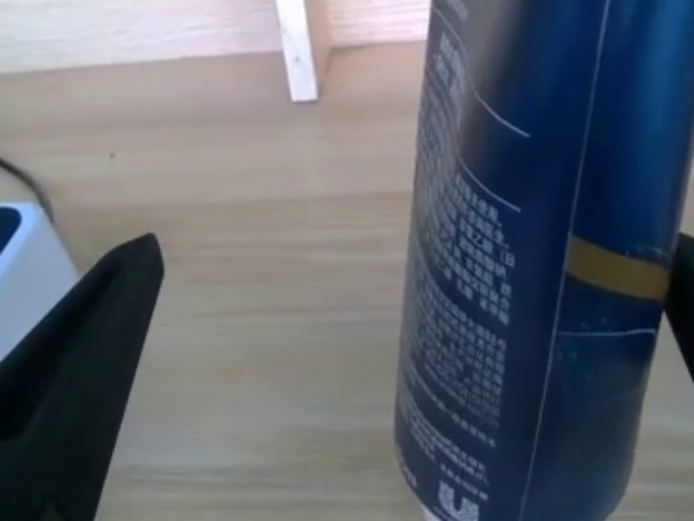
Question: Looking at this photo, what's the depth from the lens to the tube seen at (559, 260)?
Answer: 8.9 cm.

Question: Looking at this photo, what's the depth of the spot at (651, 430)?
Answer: 18.5 cm.

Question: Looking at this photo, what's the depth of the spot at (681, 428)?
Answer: 18.4 cm.

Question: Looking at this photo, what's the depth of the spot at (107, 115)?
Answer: 40.5 cm.

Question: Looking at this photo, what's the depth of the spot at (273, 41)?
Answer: 45.3 cm.

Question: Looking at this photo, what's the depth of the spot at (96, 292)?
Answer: 10.1 cm.

